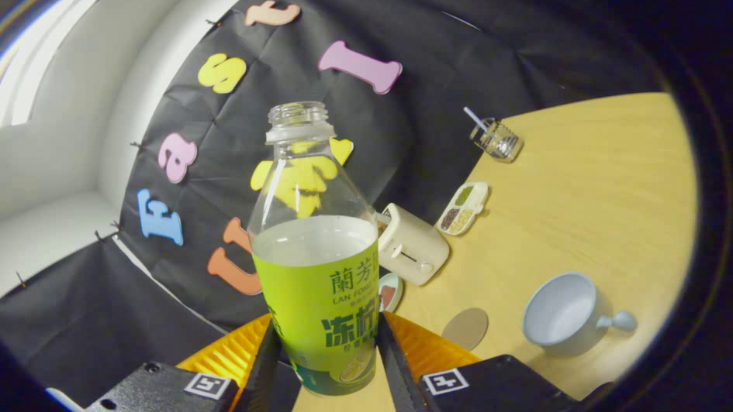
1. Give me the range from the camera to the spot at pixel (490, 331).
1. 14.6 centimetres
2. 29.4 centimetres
2. 29.4 centimetres
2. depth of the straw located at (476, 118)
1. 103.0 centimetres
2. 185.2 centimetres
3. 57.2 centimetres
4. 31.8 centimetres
3. 57.2 centimetres
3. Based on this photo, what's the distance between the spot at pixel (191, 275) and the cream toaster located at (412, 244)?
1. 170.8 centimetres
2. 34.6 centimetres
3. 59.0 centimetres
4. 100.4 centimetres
4. 100.4 centimetres
